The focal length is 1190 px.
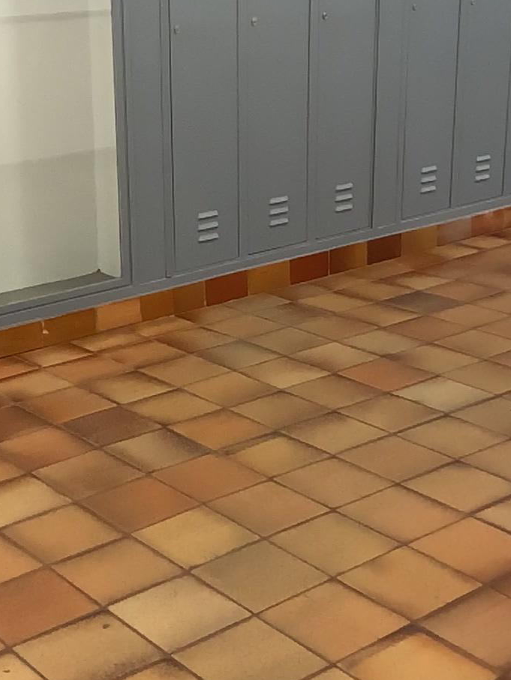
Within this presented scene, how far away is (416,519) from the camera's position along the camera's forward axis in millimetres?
3211

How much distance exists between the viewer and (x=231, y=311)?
16.0 ft

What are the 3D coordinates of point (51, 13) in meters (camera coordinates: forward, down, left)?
(4.72, -1.32, 0.82)

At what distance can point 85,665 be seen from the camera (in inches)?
101

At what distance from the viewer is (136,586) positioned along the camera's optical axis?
2882mm

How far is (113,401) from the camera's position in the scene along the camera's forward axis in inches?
156

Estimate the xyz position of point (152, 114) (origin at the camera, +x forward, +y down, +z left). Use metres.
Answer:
(4.69, -0.89, 0.41)

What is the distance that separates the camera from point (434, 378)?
4.18 metres

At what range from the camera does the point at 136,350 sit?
4.44m

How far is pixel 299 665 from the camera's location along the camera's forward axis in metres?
2.59

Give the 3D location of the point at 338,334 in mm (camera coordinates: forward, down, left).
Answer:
(4631, -26, -315)

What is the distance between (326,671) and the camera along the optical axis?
257 centimetres
